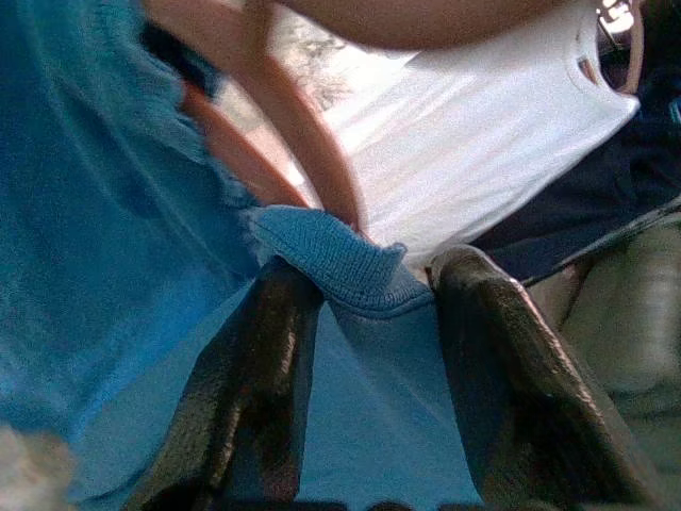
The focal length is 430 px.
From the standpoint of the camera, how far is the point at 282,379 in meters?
0.065

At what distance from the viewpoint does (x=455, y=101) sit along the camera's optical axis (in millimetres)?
706

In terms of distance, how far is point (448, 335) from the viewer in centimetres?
8.1

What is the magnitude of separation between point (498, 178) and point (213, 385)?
24.50 inches

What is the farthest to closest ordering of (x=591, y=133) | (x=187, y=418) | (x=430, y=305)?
(x=591, y=133) > (x=430, y=305) > (x=187, y=418)

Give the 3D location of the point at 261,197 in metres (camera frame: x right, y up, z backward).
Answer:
(-0.019, 0.014, -0.105)

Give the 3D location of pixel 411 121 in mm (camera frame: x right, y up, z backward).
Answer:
(128, 232, -758)

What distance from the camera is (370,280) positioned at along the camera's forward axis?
0.085 meters

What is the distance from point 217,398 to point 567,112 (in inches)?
25.66

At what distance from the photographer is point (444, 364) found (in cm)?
8.6

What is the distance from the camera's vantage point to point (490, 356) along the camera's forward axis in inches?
2.65

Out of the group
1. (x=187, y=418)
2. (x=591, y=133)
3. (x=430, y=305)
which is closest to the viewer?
(x=187, y=418)

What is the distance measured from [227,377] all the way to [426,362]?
0.150 feet

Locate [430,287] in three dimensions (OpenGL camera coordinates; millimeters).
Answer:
(19, -7, -87)

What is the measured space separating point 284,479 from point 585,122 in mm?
638

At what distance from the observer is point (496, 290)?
7.0 cm

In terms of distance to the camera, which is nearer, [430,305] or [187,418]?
[187,418]

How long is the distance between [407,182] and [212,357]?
0.694m

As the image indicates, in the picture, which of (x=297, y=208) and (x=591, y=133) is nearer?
(x=297, y=208)

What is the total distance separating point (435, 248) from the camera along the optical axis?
0.693 metres

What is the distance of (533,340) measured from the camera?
0.064m

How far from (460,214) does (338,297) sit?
1.969ft

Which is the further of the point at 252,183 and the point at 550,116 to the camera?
the point at 550,116
